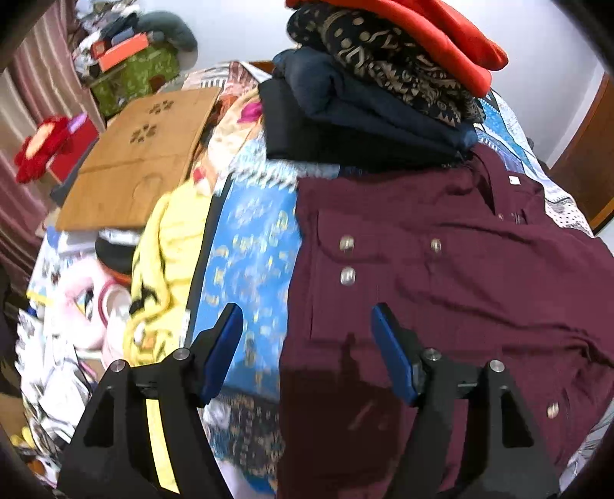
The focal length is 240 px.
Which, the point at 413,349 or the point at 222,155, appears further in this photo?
the point at 222,155

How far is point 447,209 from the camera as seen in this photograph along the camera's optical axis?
0.21m

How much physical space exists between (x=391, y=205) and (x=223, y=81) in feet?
2.65

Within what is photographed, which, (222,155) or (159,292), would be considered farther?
(222,155)

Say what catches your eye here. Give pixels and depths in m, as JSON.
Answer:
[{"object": "shirt", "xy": [441, 292], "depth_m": 0.174}, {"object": "yellow cloth", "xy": [169, 246], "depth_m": 0.221}, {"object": "bed", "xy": [250, 246], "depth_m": 0.205}]

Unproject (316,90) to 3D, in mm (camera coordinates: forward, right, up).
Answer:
(181, 8, 142)

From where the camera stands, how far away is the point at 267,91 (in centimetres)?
31.2

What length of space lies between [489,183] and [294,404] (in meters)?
0.30

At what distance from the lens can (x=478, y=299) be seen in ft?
0.54

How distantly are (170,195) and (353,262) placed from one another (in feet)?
0.73

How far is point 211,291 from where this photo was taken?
0.20m

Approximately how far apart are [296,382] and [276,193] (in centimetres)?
17.0

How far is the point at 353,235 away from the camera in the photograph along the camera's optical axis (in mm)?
204

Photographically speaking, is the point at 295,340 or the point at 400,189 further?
the point at 400,189

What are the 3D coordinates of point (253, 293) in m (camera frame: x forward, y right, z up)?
(0.195, -0.046, -0.039)

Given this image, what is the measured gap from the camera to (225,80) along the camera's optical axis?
26.18 inches

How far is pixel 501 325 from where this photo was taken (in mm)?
145

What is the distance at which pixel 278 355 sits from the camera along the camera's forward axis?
18.2 cm
